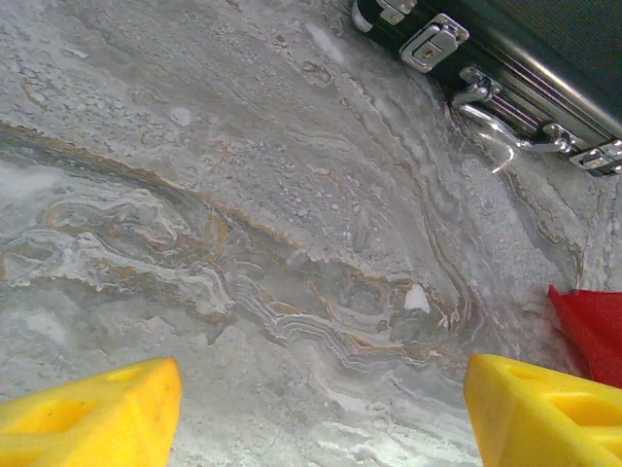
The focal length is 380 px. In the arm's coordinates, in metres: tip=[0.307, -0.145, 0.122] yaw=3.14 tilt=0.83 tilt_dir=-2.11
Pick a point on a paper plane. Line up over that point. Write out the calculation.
Paper plane: pixel (595, 326)
Where the gripper would land: (213, 352)
Offset right in the picture ~ 0.290 m
Offset up in the picture ~ 0.010 m
Picture right, in the arm's axes = (cos(yaw), sin(yaw)) = (cos(3.14), sin(3.14)) = (-1.000, 0.002)
Picture up, in the arm's axes = (-sin(yaw), cos(yaw)) = (-0.002, -1.000)
Move = offset right * picture right + offset up * picture up = 0.290 * (-1.000, 0.002) + 0.010 * (-0.002, -1.000) = (-0.290, -0.009) m
Goal = tip + move = (0.307, -0.145) + (-0.290, -0.009) = (0.017, -0.154) m
Length of the move = sqrt((-0.290)**2 + (-0.009)**2) = 0.290 m
Lined up before the move (within 0.02 m)? 0.290 >= 0.02, so no
